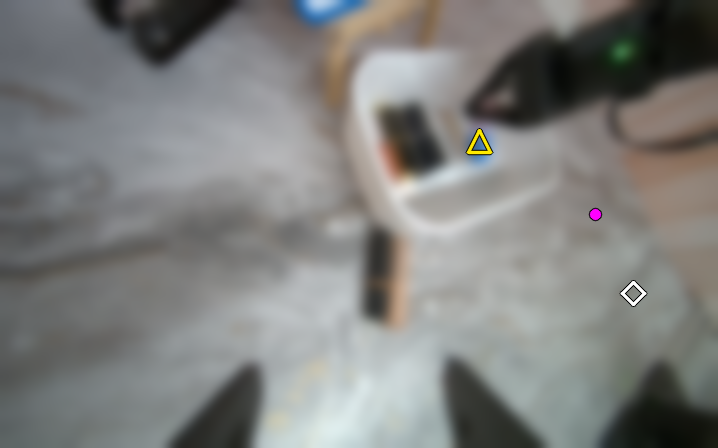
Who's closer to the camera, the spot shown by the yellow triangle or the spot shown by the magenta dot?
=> Should be the spot shown by the yellow triangle.
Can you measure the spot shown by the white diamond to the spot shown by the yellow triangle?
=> Just about 369 mm.
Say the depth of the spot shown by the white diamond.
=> Close to 397 mm.
